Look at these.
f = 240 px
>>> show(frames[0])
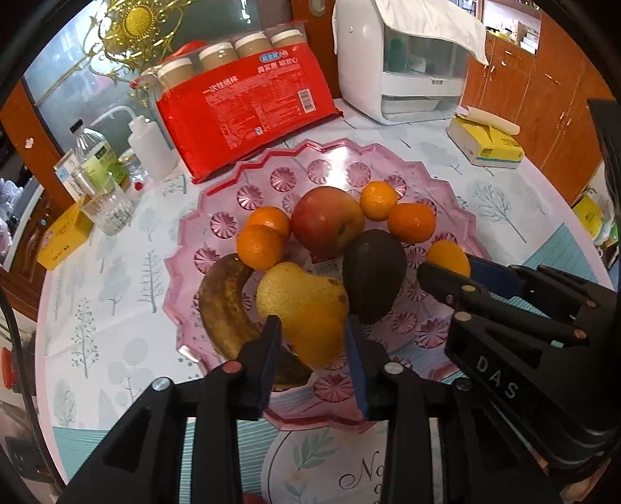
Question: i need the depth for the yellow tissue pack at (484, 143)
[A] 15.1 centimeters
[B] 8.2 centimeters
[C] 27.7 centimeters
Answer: [C]

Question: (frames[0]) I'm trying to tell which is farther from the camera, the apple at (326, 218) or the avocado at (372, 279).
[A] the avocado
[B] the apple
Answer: [B]

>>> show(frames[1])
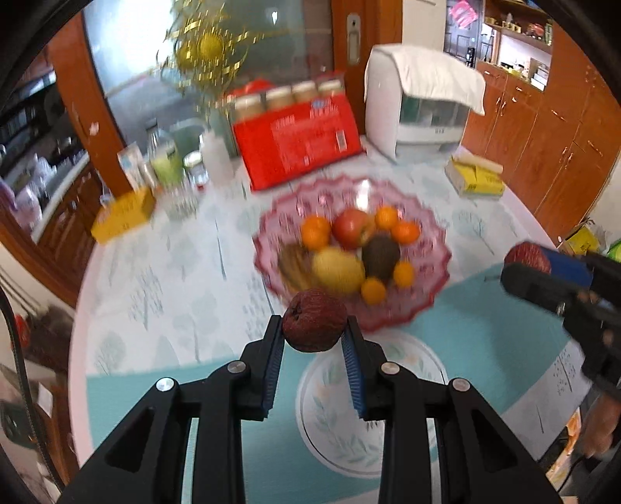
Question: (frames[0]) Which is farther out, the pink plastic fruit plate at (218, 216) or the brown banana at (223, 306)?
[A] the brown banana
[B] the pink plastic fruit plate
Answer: [B]

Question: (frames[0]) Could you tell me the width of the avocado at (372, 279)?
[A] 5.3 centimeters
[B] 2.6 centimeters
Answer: [A]

